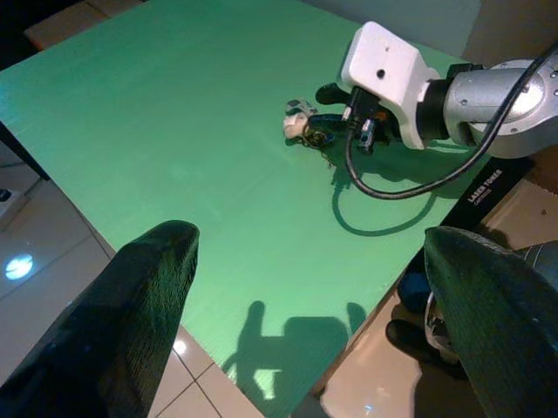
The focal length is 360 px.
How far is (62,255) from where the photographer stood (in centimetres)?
93.5

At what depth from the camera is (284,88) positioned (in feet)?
1.486

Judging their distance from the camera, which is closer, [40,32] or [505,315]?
[505,315]

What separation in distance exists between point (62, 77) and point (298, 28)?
35.1cm

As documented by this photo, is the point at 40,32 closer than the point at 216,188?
No

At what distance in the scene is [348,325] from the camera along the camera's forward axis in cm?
28.4

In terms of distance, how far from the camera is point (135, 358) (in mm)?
65

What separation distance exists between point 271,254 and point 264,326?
0.065 meters

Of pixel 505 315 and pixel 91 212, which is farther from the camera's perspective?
pixel 91 212

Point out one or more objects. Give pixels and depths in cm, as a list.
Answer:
- keys (299,127): 38.3 cm

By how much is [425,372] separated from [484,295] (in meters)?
0.799

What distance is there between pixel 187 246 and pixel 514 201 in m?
1.021

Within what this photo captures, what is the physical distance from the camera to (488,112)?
23.9 centimetres

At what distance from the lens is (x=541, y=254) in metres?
0.336

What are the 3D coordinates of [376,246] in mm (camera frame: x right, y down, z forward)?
(85, 31, 322)

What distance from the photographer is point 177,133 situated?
1.374 ft

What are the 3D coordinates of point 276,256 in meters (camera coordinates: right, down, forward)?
(-0.006, 0.041, 0.321)

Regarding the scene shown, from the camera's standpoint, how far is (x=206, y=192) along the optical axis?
366 mm
